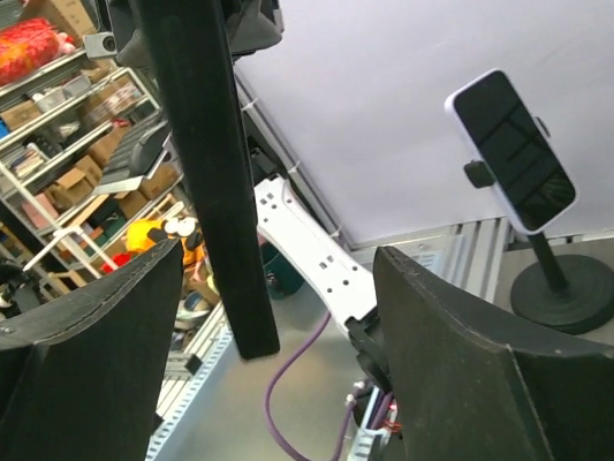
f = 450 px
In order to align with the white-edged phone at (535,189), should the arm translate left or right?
From what I can see, right.

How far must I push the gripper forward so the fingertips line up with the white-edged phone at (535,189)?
Close to 19.2 centimetres.

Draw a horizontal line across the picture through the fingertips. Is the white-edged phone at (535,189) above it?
Yes.

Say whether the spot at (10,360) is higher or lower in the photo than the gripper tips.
In the photo, the spot at (10,360) appears lower than the gripper tips.

